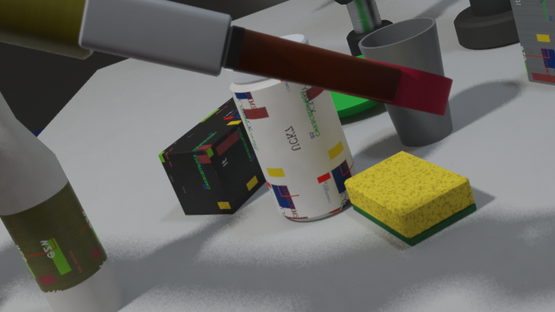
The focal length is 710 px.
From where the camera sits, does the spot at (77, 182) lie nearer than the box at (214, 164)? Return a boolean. False
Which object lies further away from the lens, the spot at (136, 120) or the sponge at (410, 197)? The spot at (136, 120)
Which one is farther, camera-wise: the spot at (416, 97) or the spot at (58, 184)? The spot at (58, 184)
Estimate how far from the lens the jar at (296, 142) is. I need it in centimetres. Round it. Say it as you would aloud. Fifty-eight centimetres
